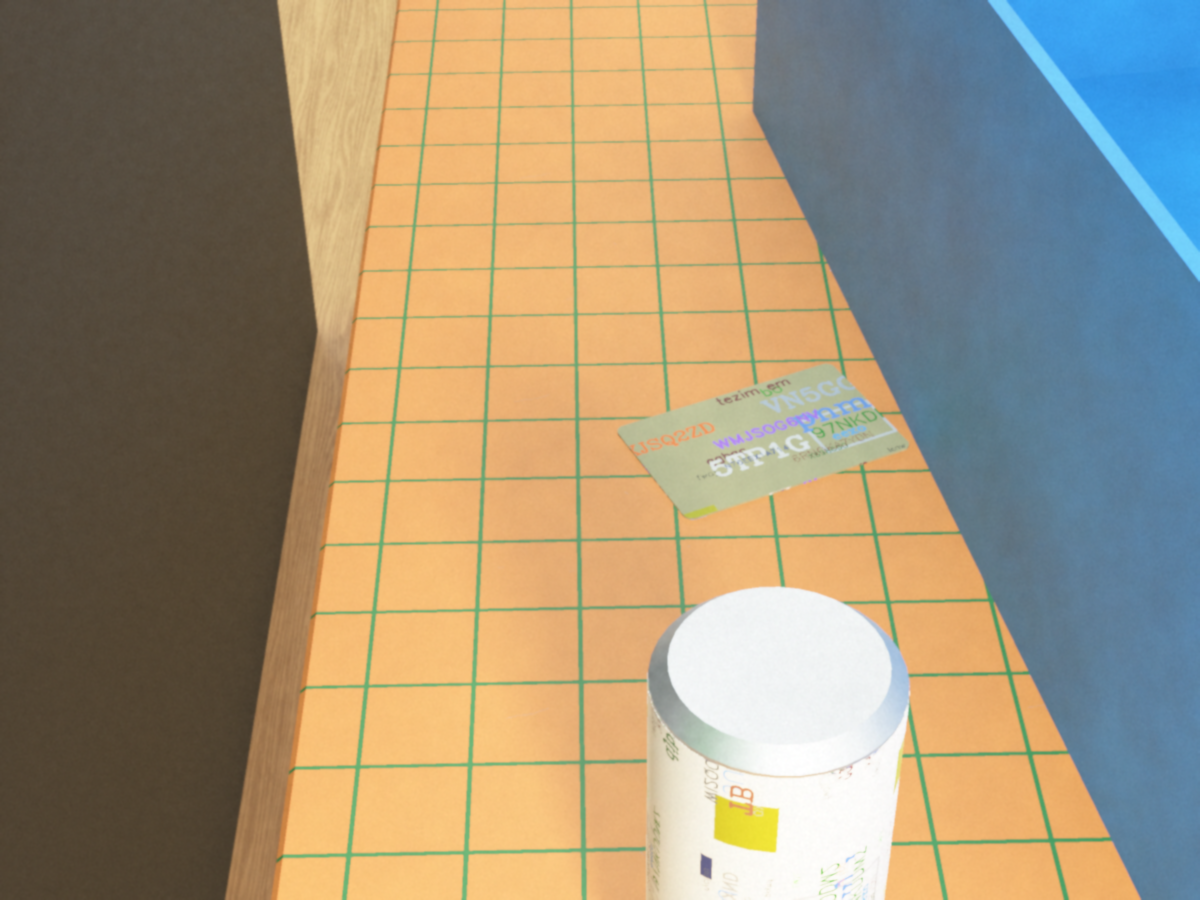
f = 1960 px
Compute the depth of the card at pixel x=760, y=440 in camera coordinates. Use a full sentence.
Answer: The card at pixel x=760, y=440 appears at a camera distance of 26.2 inches.
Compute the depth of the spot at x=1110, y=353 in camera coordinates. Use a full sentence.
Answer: The spot at x=1110, y=353 appears at a camera distance of 19.3 inches.
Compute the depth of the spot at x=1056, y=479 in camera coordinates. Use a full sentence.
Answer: The spot at x=1056, y=479 appears at a camera distance of 21.2 inches.
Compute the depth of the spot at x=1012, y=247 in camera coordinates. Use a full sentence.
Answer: The spot at x=1012, y=247 appears at a camera distance of 21.7 inches.
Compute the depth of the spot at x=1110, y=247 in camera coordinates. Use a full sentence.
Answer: The spot at x=1110, y=247 appears at a camera distance of 19.0 inches.
